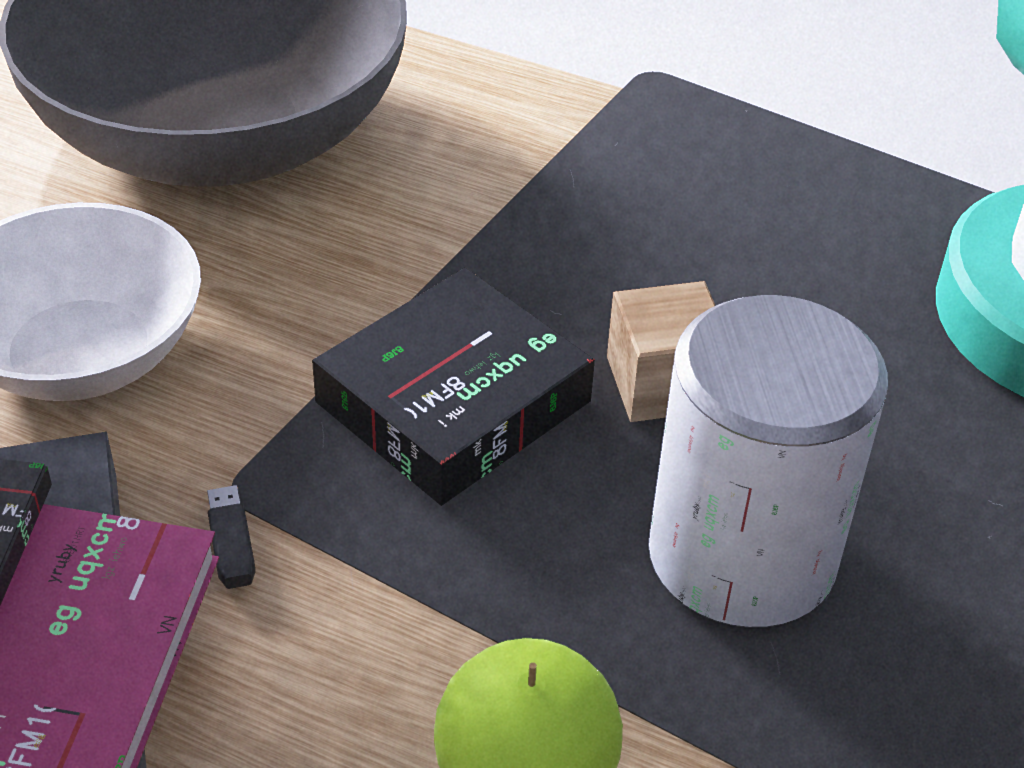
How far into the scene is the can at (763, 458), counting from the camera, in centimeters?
54.9
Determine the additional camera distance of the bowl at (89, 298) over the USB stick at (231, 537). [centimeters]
10.3
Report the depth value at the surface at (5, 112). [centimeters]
83.7
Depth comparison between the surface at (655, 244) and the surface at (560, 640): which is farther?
surface at (655, 244)
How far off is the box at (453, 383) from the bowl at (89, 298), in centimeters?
18.2
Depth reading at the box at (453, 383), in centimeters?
66.9
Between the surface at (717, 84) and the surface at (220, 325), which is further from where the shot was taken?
surface at (717, 84)
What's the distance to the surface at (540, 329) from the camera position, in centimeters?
69.4
